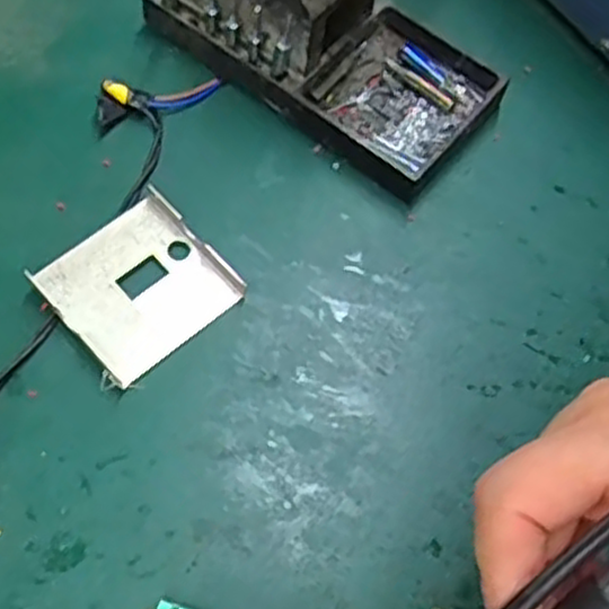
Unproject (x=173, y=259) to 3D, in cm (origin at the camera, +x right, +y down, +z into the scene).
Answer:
(-5.7, -1.9, 35.5)

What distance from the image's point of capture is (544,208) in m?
0.384

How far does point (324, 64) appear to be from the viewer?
15.60 inches

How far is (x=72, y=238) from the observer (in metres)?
0.354

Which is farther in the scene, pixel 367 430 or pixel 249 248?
pixel 249 248

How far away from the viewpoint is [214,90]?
40.1 cm

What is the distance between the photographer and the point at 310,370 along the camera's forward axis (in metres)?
0.339

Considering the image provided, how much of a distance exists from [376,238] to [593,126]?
123 millimetres

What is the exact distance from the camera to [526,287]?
36.6 centimetres

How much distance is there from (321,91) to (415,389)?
15.1 centimetres

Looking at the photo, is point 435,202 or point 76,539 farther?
point 435,202

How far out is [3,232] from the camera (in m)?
0.354

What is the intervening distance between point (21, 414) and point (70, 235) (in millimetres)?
83

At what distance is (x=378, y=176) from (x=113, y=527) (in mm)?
194

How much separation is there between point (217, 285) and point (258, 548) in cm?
11.4

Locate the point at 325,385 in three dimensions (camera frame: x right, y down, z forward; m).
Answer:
(0.008, 0.033, 0.336)

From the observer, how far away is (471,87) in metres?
0.405

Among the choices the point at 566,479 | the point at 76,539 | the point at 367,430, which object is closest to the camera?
the point at 566,479

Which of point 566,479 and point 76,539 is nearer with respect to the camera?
point 566,479

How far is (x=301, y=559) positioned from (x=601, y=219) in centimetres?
20.7

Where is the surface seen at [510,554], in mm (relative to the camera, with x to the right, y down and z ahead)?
(49, 60, 195)

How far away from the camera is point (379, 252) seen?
367 millimetres

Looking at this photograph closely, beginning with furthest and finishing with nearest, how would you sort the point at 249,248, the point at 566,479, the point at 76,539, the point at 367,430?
the point at 249,248 > the point at 367,430 > the point at 76,539 > the point at 566,479
